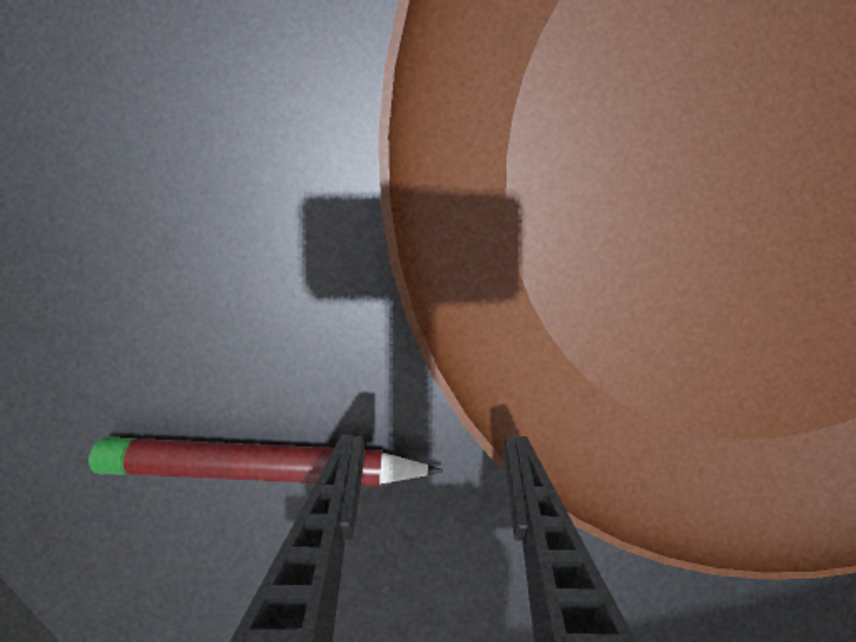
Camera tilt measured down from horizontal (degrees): 78
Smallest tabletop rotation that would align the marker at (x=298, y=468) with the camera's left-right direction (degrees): 3
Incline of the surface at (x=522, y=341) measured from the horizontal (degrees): 20
